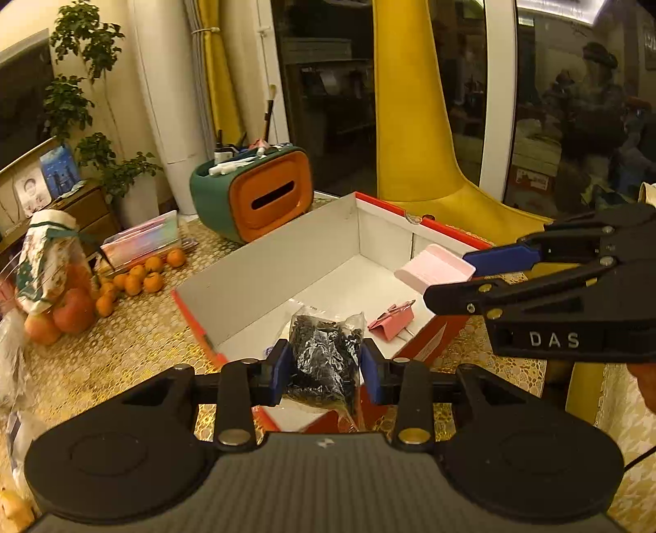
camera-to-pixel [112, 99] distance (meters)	1.163
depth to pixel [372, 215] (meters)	0.416
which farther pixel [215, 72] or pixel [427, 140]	pixel [215, 72]
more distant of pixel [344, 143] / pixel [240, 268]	pixel [344, 143]
